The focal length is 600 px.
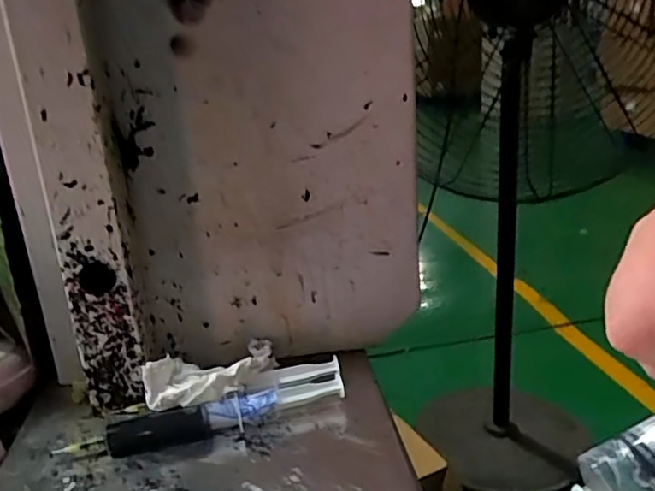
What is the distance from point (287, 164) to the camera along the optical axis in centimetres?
40.9

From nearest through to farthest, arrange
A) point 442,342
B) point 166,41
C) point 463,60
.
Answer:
point 166,41 → point 463,60 → point 442,342

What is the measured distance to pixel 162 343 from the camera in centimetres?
43.9

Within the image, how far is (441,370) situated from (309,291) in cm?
179.5

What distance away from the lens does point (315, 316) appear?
1.478 ft

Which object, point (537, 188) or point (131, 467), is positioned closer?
point (131, 467)

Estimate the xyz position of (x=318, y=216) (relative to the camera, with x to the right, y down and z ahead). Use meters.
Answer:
(-0.006, -0.020, 0.423)

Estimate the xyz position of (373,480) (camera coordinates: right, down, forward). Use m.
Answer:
(0.025, 0.128, 0.328)

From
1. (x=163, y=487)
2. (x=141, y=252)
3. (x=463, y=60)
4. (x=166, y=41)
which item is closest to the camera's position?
(x=163, y=487)

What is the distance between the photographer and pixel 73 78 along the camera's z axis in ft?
1.096

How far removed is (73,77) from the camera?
334 millimetres

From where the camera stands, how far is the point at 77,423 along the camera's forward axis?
396mm

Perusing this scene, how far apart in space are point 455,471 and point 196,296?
114.1cm

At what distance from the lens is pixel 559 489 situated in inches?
51.34

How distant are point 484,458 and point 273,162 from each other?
124.4cm

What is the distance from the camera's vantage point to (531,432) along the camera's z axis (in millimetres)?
1493

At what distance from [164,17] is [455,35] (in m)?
0.820

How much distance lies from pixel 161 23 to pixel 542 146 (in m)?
1.013

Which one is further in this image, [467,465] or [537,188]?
[467,465]

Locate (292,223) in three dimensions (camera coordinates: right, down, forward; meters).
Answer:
(-0.024, -0.015, 0.423)

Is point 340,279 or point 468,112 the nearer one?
point 340,279

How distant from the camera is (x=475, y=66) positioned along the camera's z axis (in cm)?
117.0

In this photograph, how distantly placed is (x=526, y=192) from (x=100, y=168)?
3.524 ft
